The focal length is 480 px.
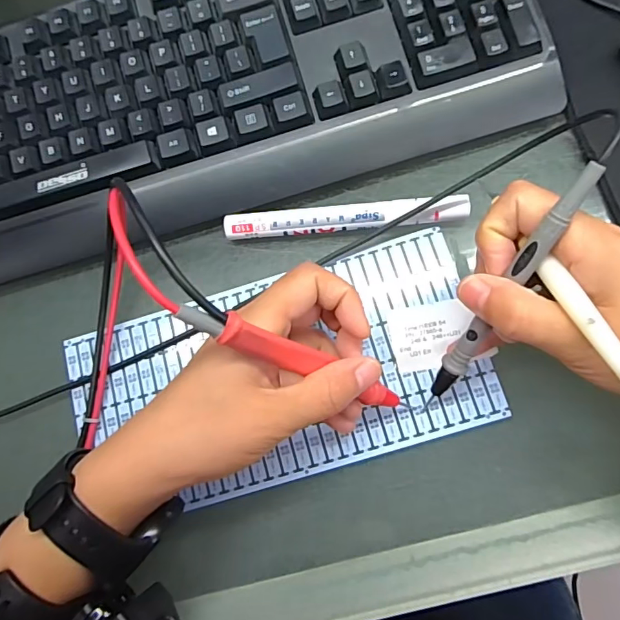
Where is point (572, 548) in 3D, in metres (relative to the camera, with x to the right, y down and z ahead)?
(0.136, 0.124, 0.249)

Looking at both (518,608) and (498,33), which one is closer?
(498,33)

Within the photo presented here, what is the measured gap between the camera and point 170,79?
0.937 ft

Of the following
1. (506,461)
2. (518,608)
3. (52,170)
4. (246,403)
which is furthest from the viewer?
(518,608)

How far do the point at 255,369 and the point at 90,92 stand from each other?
206 mm

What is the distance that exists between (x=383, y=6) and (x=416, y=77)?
49mm

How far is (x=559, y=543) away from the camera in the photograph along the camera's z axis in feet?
0.821

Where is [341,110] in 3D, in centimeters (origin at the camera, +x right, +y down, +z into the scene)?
(1.9, -11.8, 28.4)

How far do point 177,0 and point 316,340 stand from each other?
8.84 inches

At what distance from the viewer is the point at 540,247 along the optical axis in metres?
0.200

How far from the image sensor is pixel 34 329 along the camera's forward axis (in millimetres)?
307

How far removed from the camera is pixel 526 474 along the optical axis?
0.834ft

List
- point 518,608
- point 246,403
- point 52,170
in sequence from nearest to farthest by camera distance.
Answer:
point 246,403 < point 52,170 < point 518,608

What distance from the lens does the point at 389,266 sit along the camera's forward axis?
11.25 inches

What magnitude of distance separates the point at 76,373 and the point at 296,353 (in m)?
0.157

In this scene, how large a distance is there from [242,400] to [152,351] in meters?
0.104

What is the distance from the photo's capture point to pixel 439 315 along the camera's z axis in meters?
0.274

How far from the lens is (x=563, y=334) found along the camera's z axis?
199mm

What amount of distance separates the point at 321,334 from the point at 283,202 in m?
0.091

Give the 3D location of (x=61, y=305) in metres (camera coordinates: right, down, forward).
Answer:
(-0.160, -0.003, 0.308)

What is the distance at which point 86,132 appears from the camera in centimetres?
28.7

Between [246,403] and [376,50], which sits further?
[376,50]

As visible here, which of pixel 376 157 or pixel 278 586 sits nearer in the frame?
pixel 278 586
